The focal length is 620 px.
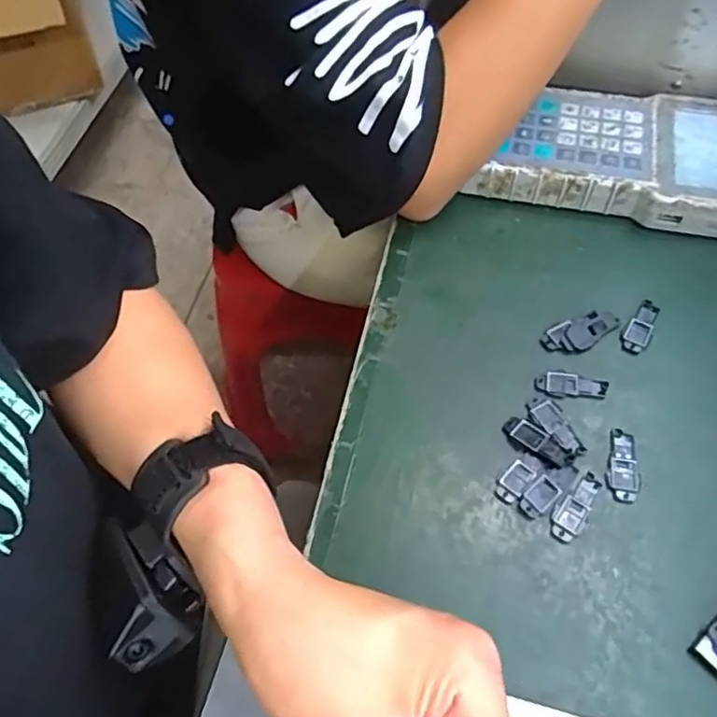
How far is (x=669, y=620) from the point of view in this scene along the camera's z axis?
0.294m

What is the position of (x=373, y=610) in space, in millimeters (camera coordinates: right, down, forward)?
(5, 87, 213)

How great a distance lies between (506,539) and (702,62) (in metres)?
0.359

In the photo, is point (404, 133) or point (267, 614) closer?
point (267, 614)

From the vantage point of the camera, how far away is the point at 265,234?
661mm

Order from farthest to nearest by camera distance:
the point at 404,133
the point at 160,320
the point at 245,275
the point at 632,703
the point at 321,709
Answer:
the point at 245,275
the point at 404,133
the point at 160,320
the point at 632,703
the point at 321,709

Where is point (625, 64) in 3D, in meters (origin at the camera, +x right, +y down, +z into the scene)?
(0.196, -0.215, 0.453)

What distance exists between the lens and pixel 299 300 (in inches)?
29.85

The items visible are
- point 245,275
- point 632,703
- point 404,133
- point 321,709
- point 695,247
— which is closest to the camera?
point 321,709

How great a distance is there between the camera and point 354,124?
1.243ft

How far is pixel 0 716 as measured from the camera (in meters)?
0.221

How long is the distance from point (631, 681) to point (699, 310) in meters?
0.220

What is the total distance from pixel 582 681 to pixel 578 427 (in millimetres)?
128

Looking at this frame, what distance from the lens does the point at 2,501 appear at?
218mm

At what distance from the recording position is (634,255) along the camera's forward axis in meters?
0.406

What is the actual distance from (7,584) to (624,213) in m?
0.402

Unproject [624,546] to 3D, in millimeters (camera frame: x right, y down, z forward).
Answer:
(134, 95, 312)

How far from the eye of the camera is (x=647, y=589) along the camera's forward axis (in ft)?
0.991

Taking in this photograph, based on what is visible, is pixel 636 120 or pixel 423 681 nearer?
pixel 423 681

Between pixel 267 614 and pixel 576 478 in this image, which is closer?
pixel 267 614

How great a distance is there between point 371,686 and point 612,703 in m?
0.146

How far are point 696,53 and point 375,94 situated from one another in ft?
0.789

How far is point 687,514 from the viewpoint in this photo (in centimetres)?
31.9
